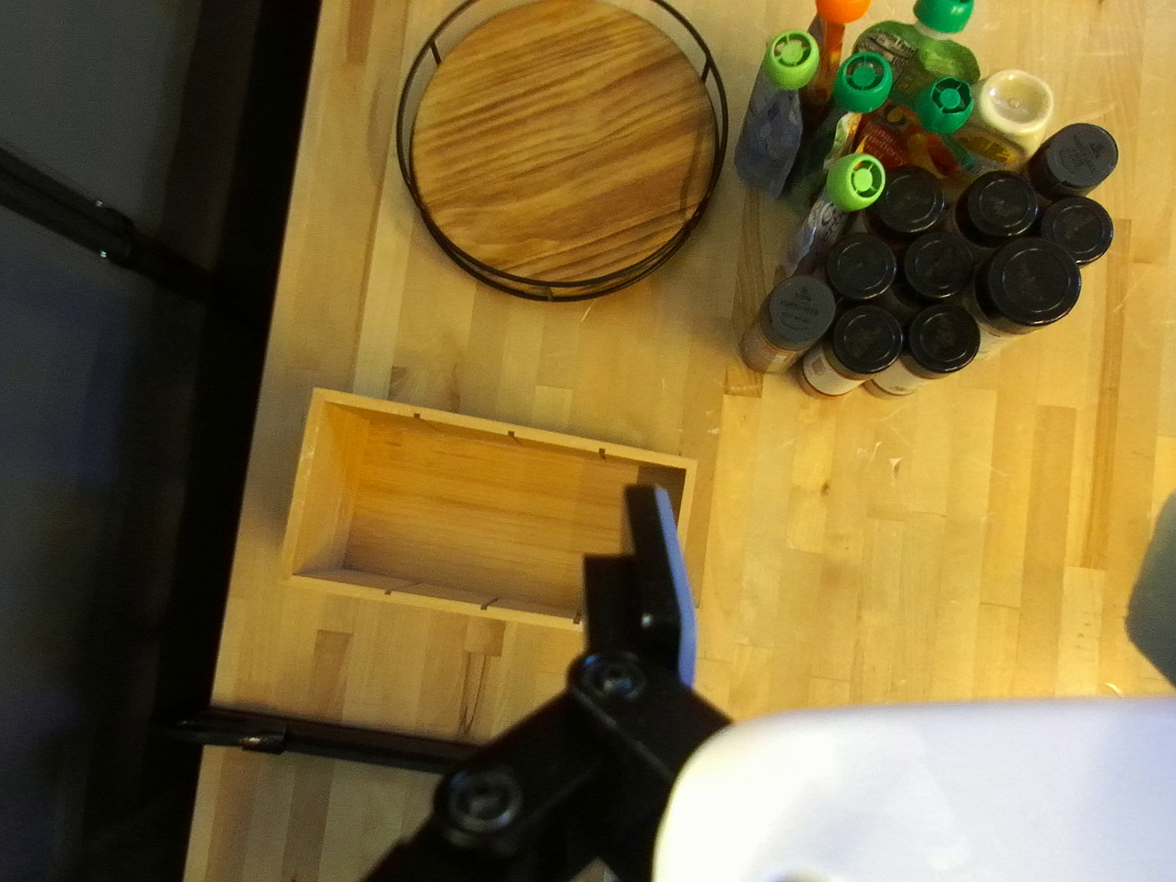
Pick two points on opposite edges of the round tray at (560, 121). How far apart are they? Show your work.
Actual size ~ 24.8 cm
Edge pixels: (397, 150), (724, 150)
Size in the image = 724 - 397 = 327 px
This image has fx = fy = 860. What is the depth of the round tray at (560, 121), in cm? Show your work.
Distance = focal length * actual size / size in the image = 860 * 24.8 / 327 = 65.2 cm
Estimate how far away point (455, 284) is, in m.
0.663
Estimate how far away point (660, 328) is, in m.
0.649
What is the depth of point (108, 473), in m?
0.730
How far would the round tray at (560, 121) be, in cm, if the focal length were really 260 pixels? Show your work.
Distance = focal length * actual size / size in the image = 260 * 24.8 / 327 = 19.7 cm
